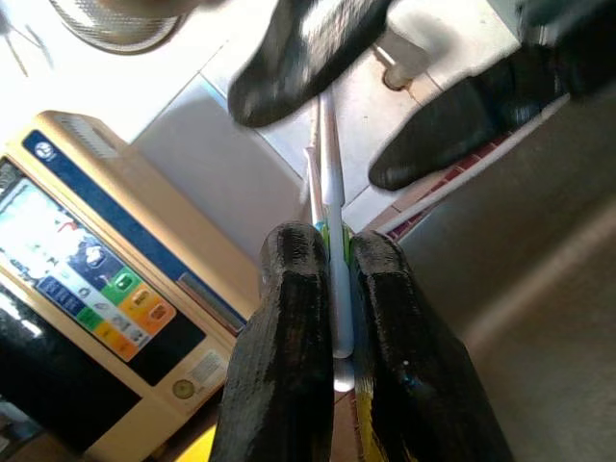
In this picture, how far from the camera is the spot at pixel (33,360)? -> approximately 0.345 meters
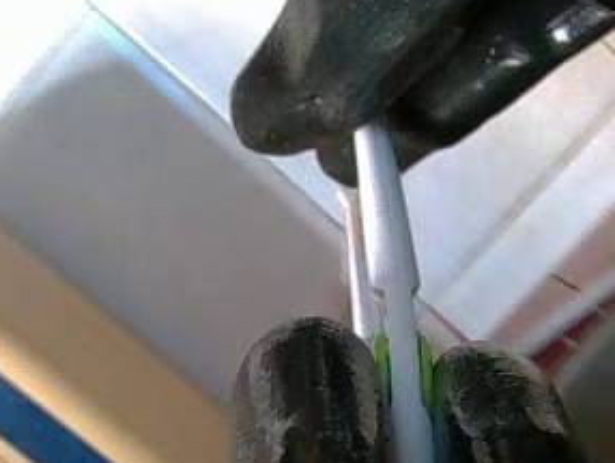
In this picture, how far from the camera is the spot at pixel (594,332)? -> approximately 0.383 meters
